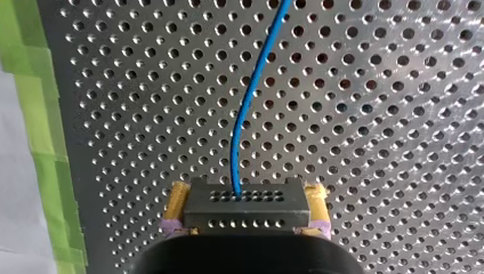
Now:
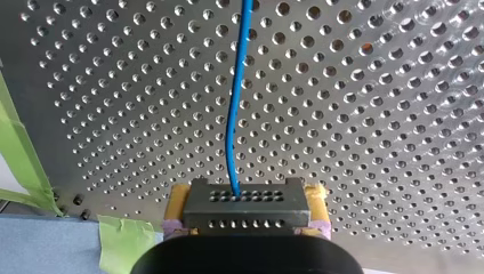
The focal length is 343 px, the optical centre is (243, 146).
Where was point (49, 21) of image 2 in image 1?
[128, 240]
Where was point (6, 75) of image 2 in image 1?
[88, 272]
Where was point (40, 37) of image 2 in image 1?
[120, 249]
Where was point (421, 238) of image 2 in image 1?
out of view
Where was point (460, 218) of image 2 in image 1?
out of view
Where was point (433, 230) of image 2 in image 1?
out of view
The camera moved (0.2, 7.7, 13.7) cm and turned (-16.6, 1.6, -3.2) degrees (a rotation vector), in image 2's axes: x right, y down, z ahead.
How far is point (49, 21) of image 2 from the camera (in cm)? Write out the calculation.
Same point in image 1: (128, 240)
Lens distortion: small
Without the rotation = (128, 240) rotated by (16.6, -1.6, 3.2) degrees = (119, 132)
Shift in y = 132 - 21 = 111 px
Pixels from centre = 132 - 146 = -14 px
Depth = (focal length · move down - pixels from centre · move ahead) / shift = (343 · 7.7 - (-14) · 13.7) / 111 = (2641.1 - (-191.8)) / 111 = 2832.9 / 111 = 25.5 cm
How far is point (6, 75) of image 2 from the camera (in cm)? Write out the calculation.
Same point in image 1: (88, 272)
Lens distortion: small
Without the rotation = (88, 272) rotated by (16.6, -1.6, 3.2) degrees = (82, 160)
Shift in y = 160 - 75 = 85 px
Pixels from centre = 160 - 146 = 14 px
Depth = (focal length · move down - pixels from centre · move ahead) / shift = (343 · 7.7 - 14 · 13.7) / 85 = (2641.1 - 191.8) / 85 = 2449.3 / 85 = 28.8 cm
